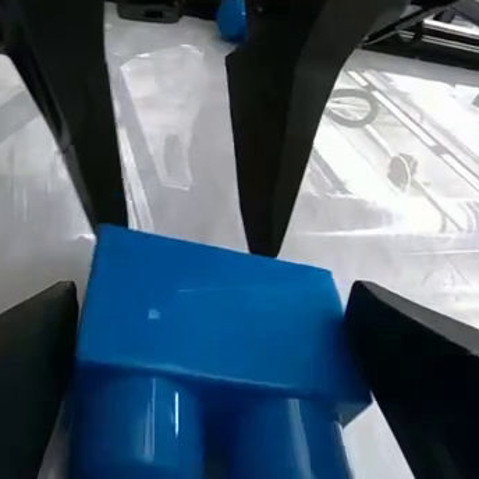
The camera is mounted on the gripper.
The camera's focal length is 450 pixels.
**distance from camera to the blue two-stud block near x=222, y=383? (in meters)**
0.082

